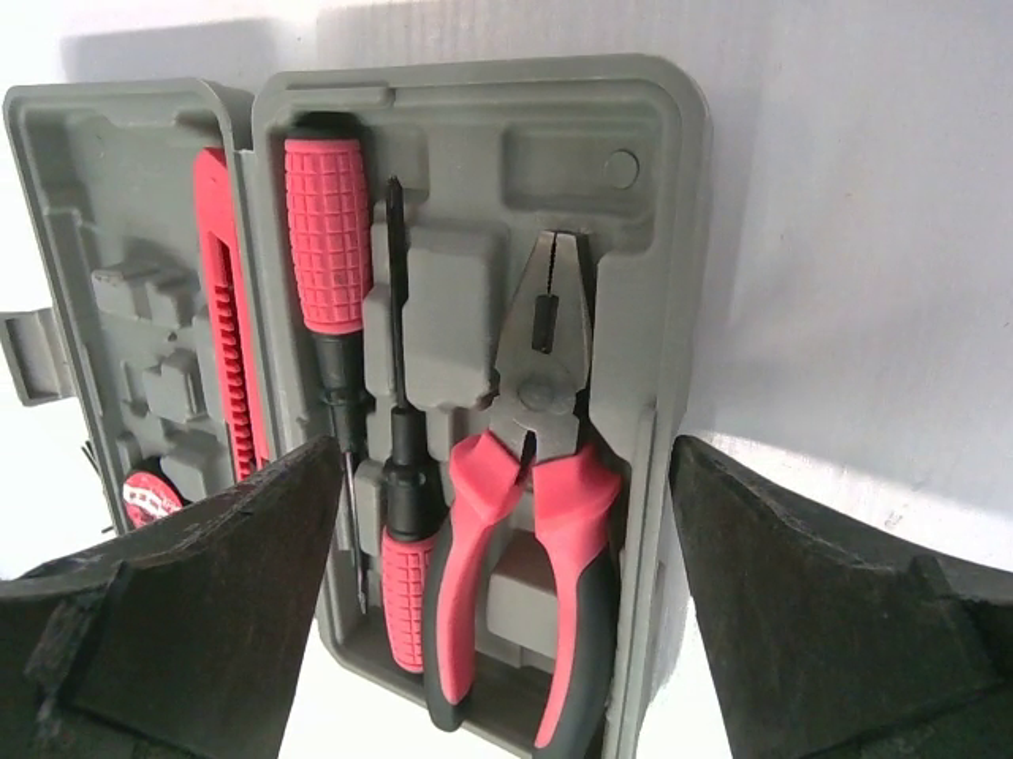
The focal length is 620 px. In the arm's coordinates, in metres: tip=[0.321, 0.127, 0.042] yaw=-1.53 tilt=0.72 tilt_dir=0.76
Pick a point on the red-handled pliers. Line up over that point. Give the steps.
Red-handled pliers: pixel (543, 354)
Going straight down, the gripper lands at: (522, 433)
Offset right in the image ~ 0.005 m
Offset up in the image ~ 0.021 m
Image right, in the arm's axes = (cos(yaw), sin(yaw)) = (cos(-1.53), sin(-1.53)) = (0.041, -0.999)
Image up, in the arm's axes = (-sin(yaw), cos(yaw)) = (0.999, 0.041)
Move = offset right * image right + offset up * image up = 0.005 * (0.041, -0.999) + 0.021 * (0.999, 0.041) = (0.021, -0.004) m
Target = tip + move = (0.321, 0.127) + (0.021, -0.004) = (0.342, 0.123) m
Distance to move = sqrt(0.021**2 + (-0.004)**2) = 0.021 m
Already lined up (within 0.02 m)? 0.021 >= 0.02, so no
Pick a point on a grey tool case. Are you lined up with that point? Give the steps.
Grey tool case: pixel (589, 146)
Going straight down, the gripper lands at: (522, 433)
Offset right in the image ~ 0.009 m
Offset up in the image ~ 0.068 m
Image right, in the arm's axes = (cos(yaw), sin(yaw)) = (cos(-1.53), sin(-1.53)) = (0.041, -0.999)
Image up, in the arm's axes = (-sin(yaw), cos(yaw)) = (0.999, 0.041)
Move = offset right * image right + offset up * image up = 0.009 * (0.041, -0.999) + 0.068 * (0.999, 0.041) = (0.068, -0.006) m
Target = tip + move = (0.321, 0.127) + (0.068, -0.006) = (0.389, 0.121) m
Distance to move = sqrt(0.068**2 + (-0.006)**2) = 0.068 m
Lined up (within 0.02 m)? 0.068 >= 0.02, so no
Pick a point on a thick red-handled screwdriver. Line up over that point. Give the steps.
Thick red-handled screwdriver: pixel (325, 174)
Going straight down, the gripper lands at: (522, 433)
Offset right in the image ~ -0.060 m
Offset up in the image ~ 0.060 m
Image right, in the arm's axes = (cos(yaw), sin(yaw)) = (cos(-1.53), sin(-1.53)) = (0.041, -0.999)
Image up, in the arm's axes = (-sin(yaw), cos(yaw)) = (0.999, 0.041)
Move = offset right * image right + offset up * image up = -0.060 * (0.041, -0.999) + 0.060 * (0.999, 0.041) = (0.057, 0.062) m
Target = tip + move = (0.321, 0.127) + (0.057, 0.062) = (0.378, 0.189) m
Distance to move = sqrt(0.057**2 + 0.062**2) = 0.084 m
Already lined up (within 0.02 m)? 0.084 >= 0.02, so no
